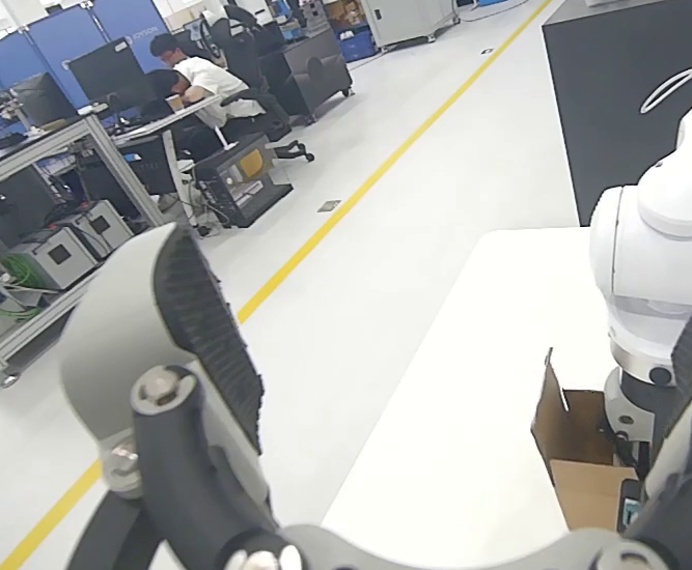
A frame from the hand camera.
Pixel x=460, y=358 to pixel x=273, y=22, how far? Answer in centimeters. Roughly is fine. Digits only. 460
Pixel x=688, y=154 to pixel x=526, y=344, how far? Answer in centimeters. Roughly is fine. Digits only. 43
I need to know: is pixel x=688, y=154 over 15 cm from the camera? Yes.
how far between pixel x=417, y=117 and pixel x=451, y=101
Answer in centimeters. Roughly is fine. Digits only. 31
